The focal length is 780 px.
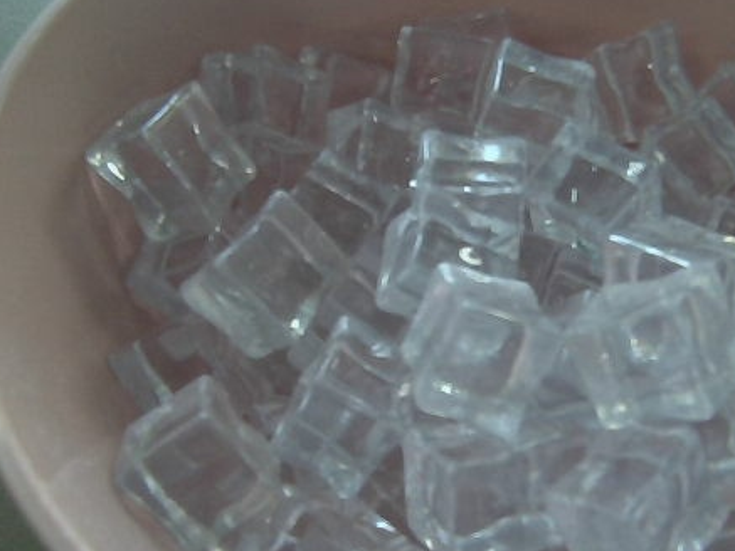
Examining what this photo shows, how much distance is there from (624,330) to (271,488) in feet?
0.24

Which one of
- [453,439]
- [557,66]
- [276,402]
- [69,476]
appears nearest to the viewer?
[69,476]

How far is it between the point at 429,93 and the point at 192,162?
0.207 feet

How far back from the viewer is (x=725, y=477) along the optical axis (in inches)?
5.56

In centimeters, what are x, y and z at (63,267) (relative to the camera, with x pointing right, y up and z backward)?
(-5.9, 0.1, -15.7)

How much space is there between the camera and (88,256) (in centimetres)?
16.7

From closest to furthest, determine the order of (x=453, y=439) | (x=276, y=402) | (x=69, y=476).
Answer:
(x=69, y=476) → (x=453, y=439) → (x=276, y=402)

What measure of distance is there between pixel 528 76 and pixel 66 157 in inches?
4.24

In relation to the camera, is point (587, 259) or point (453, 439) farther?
point (587, 259)

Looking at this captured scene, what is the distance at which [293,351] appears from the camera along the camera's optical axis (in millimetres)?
169

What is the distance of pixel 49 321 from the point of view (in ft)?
0.48

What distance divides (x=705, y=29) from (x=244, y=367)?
0.14 meters

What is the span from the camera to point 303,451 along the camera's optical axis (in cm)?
15.8

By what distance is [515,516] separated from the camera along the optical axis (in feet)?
0.47

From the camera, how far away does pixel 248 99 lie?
0.19m

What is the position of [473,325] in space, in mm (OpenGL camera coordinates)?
(20, -10, -149)

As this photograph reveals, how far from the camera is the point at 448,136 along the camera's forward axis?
0.595 feet

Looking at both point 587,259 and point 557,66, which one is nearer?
point 587,259

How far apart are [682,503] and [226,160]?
0.388ft

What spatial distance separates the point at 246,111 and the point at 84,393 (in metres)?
0.08

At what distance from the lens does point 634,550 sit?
0.436ft

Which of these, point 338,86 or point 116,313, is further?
point 338,86

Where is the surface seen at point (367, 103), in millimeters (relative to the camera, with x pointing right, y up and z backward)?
(0, 43, -197)
